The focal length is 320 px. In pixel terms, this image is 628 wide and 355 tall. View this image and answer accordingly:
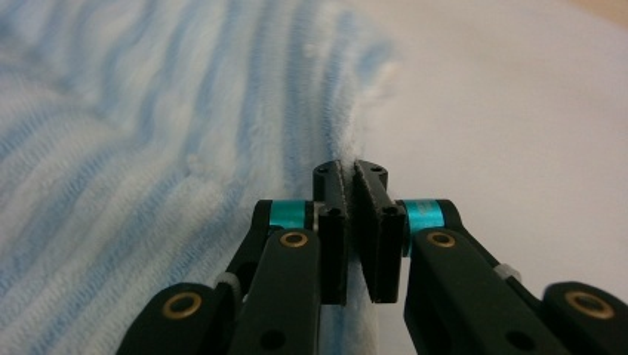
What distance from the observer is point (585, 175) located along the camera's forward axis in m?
0.133

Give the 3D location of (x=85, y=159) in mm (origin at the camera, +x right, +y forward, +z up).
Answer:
(-71, 100, 6)

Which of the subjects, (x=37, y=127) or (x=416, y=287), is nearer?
(x=416, y=287)

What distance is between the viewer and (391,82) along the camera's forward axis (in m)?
0.144

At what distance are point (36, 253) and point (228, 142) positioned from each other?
0.203ft

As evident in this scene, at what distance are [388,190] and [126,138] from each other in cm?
9.3

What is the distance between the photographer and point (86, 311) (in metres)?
0.083

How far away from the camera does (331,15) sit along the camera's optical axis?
15.6 cm

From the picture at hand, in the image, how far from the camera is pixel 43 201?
3.70 inches

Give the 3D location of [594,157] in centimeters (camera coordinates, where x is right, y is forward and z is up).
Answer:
(12.1, 13.7, 0.8)

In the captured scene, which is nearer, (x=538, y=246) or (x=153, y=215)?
(x=153, y=215)

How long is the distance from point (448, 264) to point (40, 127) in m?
0.124

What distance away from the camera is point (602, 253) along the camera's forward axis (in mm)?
120

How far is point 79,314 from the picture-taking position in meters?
0.082

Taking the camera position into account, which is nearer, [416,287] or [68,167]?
[416,287]

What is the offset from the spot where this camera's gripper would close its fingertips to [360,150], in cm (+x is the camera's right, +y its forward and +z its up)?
(0.8, 0.1, 1.6)

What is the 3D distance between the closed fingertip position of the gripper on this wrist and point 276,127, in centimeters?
3.3

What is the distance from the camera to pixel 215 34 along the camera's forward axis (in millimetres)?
146

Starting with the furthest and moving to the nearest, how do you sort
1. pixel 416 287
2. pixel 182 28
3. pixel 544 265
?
pixel 182 28
pixel 544 265
pixel 416 287

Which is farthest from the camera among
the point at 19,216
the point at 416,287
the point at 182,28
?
the point at 182,28

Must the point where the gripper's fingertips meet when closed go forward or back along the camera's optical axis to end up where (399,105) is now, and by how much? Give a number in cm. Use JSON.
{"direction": "forward", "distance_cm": 2.6}

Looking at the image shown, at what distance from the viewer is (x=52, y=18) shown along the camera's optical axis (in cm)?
14.0

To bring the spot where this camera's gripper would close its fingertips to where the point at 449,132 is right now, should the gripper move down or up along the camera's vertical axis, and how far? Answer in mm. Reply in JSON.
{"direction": "up", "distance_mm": 25}

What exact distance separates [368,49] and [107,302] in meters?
0.139

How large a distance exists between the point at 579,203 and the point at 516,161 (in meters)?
0.029

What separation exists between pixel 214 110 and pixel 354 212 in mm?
63

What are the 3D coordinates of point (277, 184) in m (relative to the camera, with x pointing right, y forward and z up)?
(-0.011, 0.101, -0.002)
